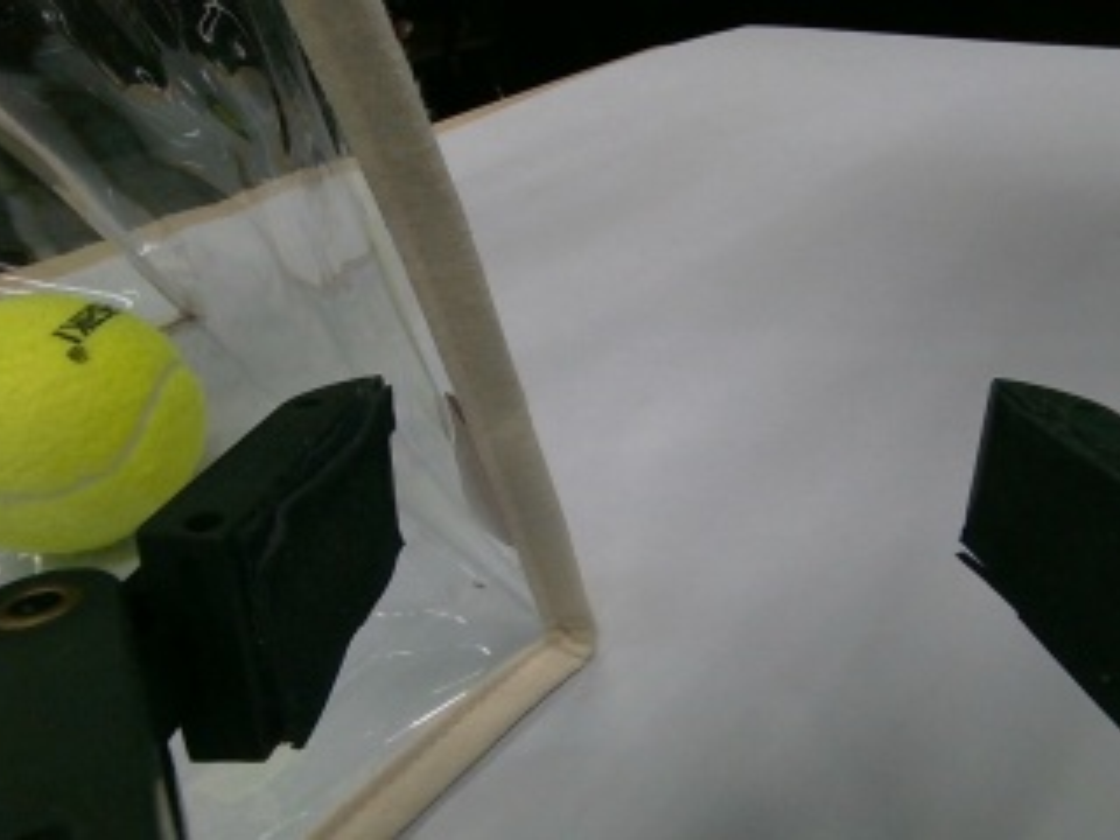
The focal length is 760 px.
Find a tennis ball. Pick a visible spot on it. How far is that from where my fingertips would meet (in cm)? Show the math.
Where the fingertips would meet: at (698, 434), depth: about 11.2 cm
Tennis ball: at (43, 393), depth: about 17.1 cm
Forward = object depth - fingertip depth = 17.1 - 11.2 = 5.9 cm
Right of the fingertips: about -14.3 cm
Down from the fingertips: about -0.8 cm
Straight-line distance = sqrt(forward^2 + right^2 + down^2) = sqrt(5.9^2 + (-14.3)^2 + (-0.8)^2) = 15.5 cm
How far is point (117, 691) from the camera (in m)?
0.055
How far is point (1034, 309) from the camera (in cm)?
25.8
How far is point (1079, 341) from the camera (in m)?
0.243
